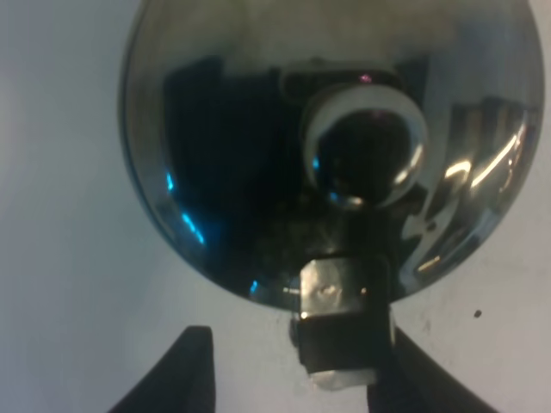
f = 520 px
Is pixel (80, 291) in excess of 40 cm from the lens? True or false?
False
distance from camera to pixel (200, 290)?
Looks like 21 cm.
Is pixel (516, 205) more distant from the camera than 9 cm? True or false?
True
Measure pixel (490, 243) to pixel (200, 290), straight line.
approx 12 cm
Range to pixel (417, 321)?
Estimated at 21 cm.
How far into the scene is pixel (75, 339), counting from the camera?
The camera is 21 cm from pixel (75, 339).
